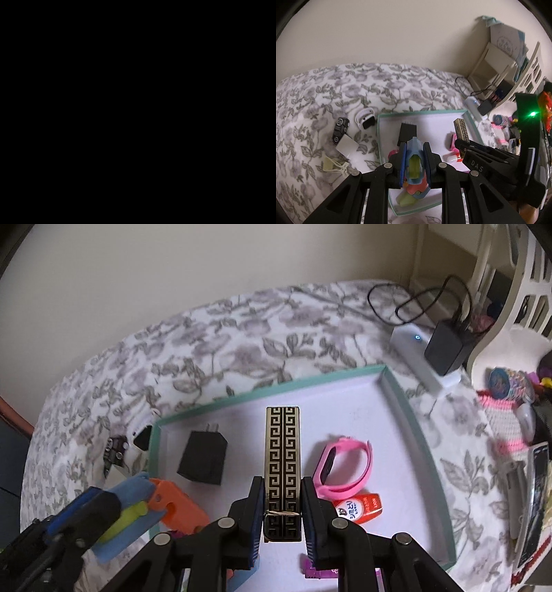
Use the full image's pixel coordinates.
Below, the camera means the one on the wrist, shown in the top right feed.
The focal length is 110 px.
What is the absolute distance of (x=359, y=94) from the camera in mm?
298

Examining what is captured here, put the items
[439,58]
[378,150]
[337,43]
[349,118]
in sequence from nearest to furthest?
1. [378,150]
2. [349,118]
3. [337,43]
4. [439,58]

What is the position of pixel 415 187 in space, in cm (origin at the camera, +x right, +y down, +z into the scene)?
(0.4, 13.8, 17.9)

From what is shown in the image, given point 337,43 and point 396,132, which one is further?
point 337,43

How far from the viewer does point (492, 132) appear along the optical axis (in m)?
0.353

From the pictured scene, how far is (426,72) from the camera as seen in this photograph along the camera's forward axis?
455mm

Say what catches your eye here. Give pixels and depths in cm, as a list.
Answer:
- black toy car [340, 130]: 20.6 cm
- white card [346, 146]: 18.8 cm
- cream tag [328, 165]: 17.1 cm
- white watch [366, 119]: 22.9 cm

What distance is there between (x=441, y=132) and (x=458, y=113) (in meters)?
0.101

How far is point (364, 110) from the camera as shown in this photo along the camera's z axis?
10.25 inches

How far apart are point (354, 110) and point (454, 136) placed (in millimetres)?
287

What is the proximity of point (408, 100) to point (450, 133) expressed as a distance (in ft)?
0.520

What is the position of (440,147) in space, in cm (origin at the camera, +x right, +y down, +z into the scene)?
(7.2, 7.6, 26.6)

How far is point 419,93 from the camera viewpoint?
1.180 feet

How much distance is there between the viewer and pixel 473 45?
0.416 meters

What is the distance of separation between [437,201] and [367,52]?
59.2cm

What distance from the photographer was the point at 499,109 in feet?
1.223

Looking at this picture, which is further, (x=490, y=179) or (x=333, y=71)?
(x=333, y=71)

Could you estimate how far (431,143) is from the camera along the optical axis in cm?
26.6
